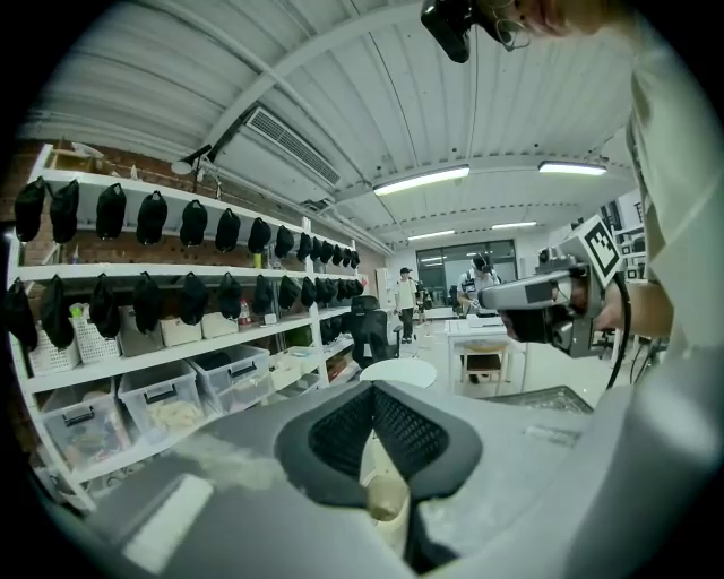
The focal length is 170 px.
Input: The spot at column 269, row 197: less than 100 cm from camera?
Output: No
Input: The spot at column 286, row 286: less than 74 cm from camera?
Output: No
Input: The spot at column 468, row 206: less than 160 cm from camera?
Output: No
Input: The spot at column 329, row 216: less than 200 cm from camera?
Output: No
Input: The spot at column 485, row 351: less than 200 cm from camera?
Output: Yes
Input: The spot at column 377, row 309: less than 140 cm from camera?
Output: No
